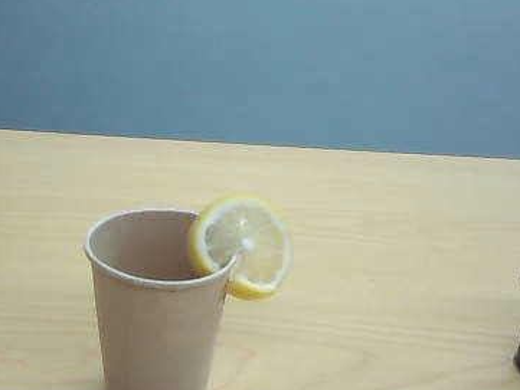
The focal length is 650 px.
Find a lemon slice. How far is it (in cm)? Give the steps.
Location: (239, 248)
Opposite edges: (199, 215), (285, 275)
Apparent size = √((285 − 199)² + (275 − 215)²) = 105 px
True size ≈ 5.2 cm
Depth = focal length × true size / apparent size = 650 × 5.2 / 105 = 32.2 cm
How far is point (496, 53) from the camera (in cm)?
70.5
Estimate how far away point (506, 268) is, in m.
0.51
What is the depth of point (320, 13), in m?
0.68
